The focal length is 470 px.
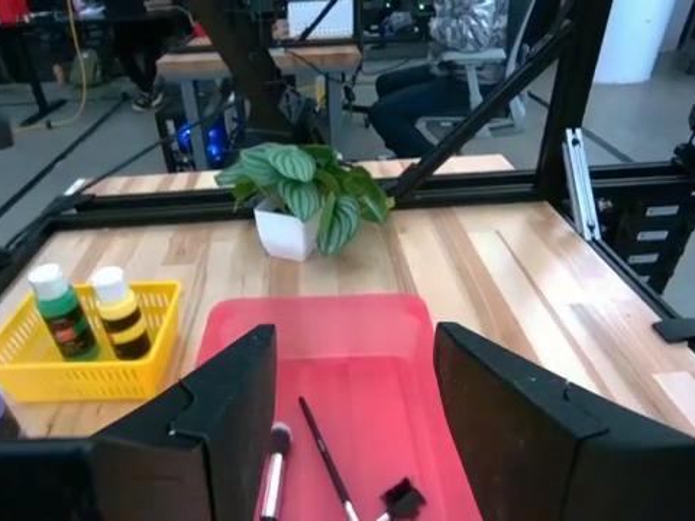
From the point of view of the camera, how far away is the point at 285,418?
1.262 ft

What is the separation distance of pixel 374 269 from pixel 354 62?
144.5 centimetres

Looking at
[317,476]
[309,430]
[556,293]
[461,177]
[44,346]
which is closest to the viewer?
[317,476]

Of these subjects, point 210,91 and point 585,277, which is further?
point 210,91

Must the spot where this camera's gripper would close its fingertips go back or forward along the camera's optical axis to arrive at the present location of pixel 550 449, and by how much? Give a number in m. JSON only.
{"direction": "back", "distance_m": 0.045}

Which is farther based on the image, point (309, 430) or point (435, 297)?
point (435, 297)

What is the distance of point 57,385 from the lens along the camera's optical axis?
0.379 metres

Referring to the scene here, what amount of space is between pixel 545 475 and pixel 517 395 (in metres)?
0.011

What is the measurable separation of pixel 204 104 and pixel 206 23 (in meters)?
1.652

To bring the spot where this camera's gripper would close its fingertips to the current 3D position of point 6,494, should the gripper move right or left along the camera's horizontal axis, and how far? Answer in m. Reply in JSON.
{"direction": "left", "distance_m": 0.030}

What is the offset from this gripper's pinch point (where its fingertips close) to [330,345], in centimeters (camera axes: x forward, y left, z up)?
(32.8, 2.0, -5.9)

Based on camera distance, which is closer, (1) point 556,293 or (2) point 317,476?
(2) point 317,476

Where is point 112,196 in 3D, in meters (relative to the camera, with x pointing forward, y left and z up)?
(0.711, 0.369, 0.101)

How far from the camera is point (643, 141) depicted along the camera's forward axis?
3.187 m

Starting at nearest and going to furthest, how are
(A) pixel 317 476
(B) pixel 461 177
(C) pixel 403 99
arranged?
(A) pixel 317 476, (B) pixel 461 177, (C) pixel 403 99

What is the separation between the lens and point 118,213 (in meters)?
0.666

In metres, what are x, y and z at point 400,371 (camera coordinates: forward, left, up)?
(0.428, -0.047, -0.100)

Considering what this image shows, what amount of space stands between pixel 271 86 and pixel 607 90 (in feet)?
14.739

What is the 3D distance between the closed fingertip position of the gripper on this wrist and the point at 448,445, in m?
0.292

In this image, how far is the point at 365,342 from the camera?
43.8cm

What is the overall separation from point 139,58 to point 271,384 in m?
4.821

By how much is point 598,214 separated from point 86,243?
748 millimetres

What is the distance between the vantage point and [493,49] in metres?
1.782

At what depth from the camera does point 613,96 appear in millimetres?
4034

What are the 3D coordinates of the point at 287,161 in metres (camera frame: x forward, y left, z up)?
(0.498, 0.065, 0.106)

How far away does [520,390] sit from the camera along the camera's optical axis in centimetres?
7.3

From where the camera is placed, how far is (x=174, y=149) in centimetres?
244.2
